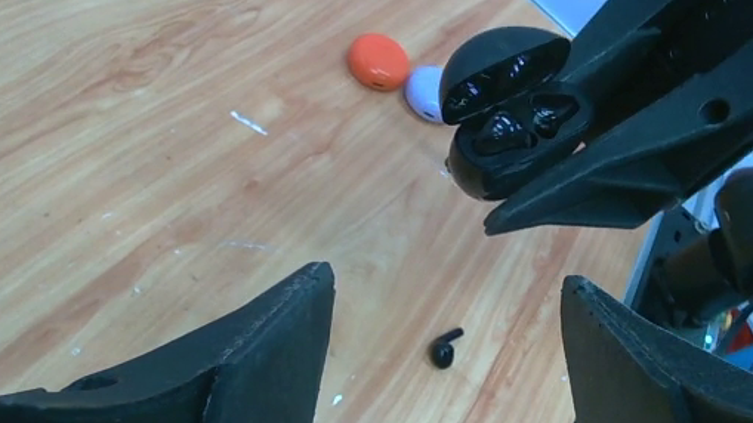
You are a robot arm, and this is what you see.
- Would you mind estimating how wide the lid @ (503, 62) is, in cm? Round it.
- Around 2cm across.
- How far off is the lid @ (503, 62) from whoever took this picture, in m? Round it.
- About 0.16m from the camera.
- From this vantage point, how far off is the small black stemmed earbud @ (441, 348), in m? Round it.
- That's 0.36m.
